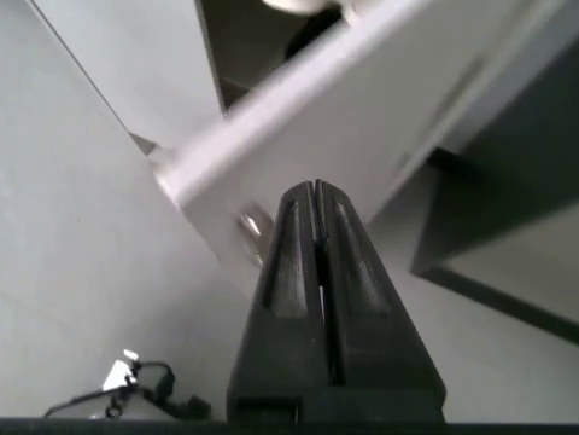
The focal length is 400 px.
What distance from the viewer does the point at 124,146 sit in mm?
1029

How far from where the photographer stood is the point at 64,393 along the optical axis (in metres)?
0.905

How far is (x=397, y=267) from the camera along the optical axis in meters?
0.969

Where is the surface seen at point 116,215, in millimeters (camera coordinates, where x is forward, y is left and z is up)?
(988, 439, 6)

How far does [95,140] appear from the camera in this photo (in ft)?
3.391

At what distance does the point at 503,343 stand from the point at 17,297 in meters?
1.175

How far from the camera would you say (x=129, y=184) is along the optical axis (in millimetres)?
1001

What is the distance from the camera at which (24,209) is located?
3.269ft

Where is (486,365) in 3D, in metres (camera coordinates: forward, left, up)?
(0.913, -0.454, -0.341)

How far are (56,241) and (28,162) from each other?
0.229 meters

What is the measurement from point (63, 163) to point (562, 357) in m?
1.319

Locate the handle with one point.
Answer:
[251, 226]

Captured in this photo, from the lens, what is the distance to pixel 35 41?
1.099 m

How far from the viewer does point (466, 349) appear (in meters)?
0.922

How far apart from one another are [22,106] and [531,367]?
57.14 inches
